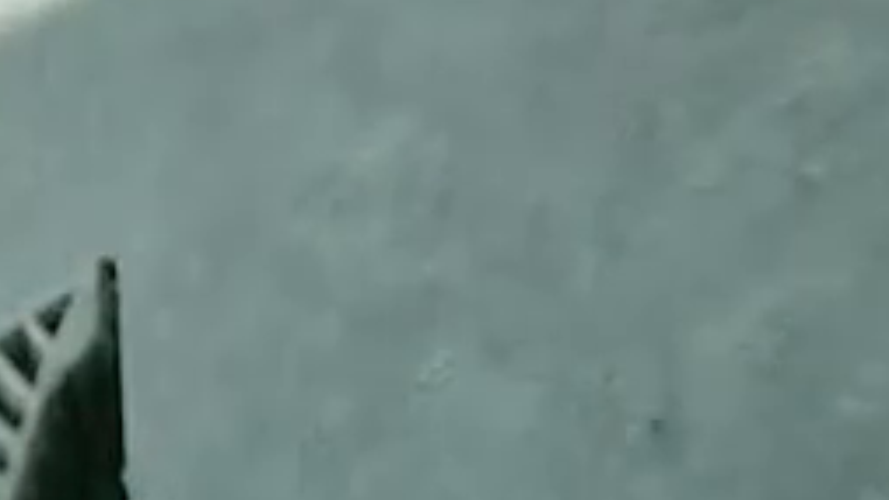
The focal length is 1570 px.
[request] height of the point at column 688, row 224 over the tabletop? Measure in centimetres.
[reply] 0.0 cm.
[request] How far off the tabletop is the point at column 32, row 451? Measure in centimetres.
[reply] 22.4 cm.
